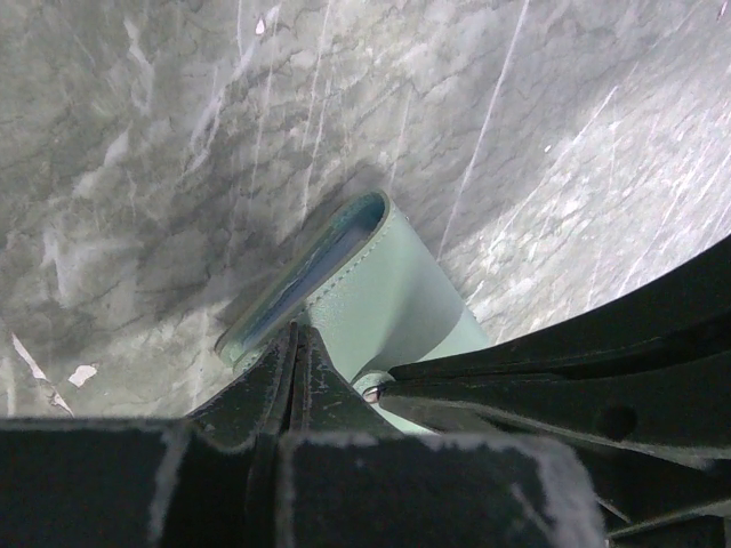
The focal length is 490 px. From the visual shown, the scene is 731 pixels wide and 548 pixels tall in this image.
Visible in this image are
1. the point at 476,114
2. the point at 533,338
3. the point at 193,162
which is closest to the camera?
the point at 193,162

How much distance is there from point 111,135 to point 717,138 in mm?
378

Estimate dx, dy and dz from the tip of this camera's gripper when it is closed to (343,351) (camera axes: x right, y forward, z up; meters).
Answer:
(0.012, 0.016, -0.007)

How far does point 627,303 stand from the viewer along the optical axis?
0.433 ft

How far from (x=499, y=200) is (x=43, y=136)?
17.6 centimetres

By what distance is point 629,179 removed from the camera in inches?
11.54

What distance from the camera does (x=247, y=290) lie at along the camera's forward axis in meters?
0.16

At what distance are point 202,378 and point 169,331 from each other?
0.03 m

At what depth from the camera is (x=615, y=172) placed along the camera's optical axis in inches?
10.94

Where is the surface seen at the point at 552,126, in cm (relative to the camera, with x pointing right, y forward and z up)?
(7.9, 21.8, 6.3)

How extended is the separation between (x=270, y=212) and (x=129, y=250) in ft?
0.14

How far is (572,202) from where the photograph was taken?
0.865ft

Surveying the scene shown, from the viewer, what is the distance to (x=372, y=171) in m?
0.17

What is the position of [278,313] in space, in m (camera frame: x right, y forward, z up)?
(-0.028, 0.153, -0.012)

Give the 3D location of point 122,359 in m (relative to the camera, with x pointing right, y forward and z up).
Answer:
(-0.072, 0.139, -0.025)

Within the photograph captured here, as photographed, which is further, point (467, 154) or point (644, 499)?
point (467, 154)

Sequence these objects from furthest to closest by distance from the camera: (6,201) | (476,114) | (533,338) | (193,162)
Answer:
(476,114) > (533,338) > (193,162) > (6,201)

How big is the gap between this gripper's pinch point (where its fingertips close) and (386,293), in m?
0.03

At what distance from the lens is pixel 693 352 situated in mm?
117

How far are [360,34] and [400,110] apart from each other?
2.9 centimetres

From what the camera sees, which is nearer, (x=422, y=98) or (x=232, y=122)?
(x=232, y=122)

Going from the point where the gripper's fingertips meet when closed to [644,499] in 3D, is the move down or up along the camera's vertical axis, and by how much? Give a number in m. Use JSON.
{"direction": "down", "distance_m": 0.041}

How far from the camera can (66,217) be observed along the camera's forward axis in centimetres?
11.1

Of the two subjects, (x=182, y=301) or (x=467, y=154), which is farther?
(x=467, y=154)

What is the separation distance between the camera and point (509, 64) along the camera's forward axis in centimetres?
18.3

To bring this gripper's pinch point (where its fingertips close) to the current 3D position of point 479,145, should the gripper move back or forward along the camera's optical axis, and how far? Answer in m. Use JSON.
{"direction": "forward", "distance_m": 0.046}

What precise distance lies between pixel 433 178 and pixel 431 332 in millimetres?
57
